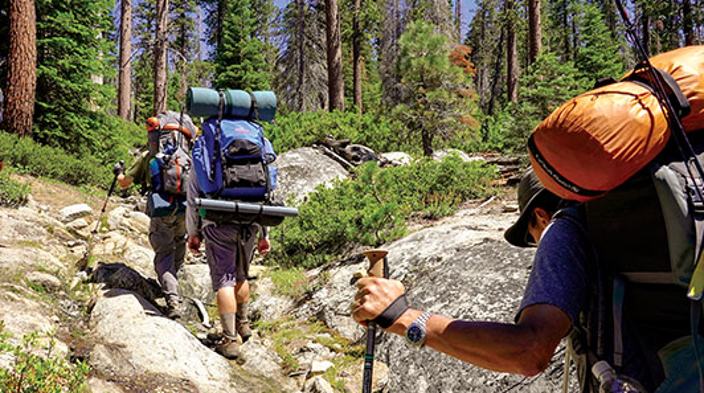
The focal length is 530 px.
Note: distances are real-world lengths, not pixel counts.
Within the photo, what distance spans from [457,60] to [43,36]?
13.2 meters

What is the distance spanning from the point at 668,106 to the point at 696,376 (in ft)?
2.29

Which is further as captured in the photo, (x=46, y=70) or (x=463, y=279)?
(x=46, y=70)

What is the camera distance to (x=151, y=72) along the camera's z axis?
35297 millimetres

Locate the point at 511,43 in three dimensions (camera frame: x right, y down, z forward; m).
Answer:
(6.40, -6.15, 21.59)

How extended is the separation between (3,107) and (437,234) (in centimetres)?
1085

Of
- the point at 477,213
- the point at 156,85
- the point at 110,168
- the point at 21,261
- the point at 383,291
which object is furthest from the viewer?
the point at 156,85

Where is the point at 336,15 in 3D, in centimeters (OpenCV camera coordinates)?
(-46, -551, 1637)

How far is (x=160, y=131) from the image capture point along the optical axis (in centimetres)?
575

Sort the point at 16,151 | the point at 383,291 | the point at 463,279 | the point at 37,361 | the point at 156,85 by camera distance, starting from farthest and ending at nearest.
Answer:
the point at 156,85
the point at 16,151
the point at 463,279
the point at 37,361
the point at 383,291

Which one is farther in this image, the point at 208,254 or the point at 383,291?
the point at 208,254

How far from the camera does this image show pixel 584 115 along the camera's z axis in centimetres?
147

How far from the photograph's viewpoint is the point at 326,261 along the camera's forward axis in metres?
7.05

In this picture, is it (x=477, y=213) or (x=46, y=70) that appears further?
(x=46, y=70)

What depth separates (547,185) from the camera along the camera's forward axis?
5.36 feet

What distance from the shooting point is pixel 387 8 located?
34.1 m

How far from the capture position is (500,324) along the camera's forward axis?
5.03 ft

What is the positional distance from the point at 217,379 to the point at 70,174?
9442 mm

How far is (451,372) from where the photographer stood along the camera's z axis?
3873 mm

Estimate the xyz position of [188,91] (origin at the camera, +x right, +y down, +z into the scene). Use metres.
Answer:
(-1.43, -0.91, 4.68)

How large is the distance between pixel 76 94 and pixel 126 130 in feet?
14.7

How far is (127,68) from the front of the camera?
73.6 feet

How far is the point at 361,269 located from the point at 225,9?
33.2 m
